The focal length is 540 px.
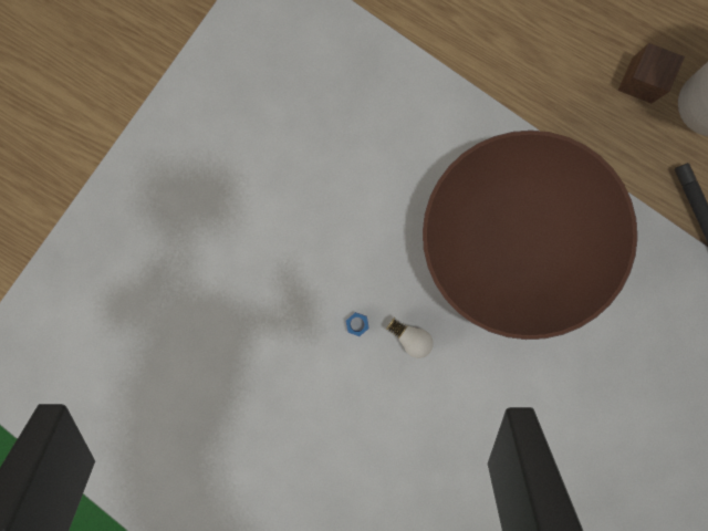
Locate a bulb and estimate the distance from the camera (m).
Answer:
(412,339), 0.394 m

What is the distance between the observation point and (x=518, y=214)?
1.335 feet

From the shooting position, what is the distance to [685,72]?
40.7 centimetres

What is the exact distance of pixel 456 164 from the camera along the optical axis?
37.5cm

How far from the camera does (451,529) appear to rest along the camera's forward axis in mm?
408

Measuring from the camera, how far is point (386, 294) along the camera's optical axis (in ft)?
1.365

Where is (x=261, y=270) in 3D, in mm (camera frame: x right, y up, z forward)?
(-72, -4, 423)

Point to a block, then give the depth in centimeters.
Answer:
[651,73], 38.3 centimeters

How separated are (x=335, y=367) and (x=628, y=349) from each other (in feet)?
0.712

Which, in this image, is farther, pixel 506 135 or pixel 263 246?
pixel 263 246

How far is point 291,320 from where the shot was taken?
42.1 cm

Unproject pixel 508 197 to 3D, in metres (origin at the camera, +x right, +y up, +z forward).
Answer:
(0.115, 0.051, 0.407)

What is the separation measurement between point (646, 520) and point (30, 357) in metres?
0.488

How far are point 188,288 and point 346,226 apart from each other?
134 millimetres

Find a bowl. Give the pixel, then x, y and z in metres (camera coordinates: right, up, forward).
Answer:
(530, 235), at (0.131, 0.023, 0.406)

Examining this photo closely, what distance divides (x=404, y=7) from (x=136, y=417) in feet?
1.259

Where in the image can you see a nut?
[357,332]

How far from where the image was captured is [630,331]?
15.87 inches

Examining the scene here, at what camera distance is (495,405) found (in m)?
0.408
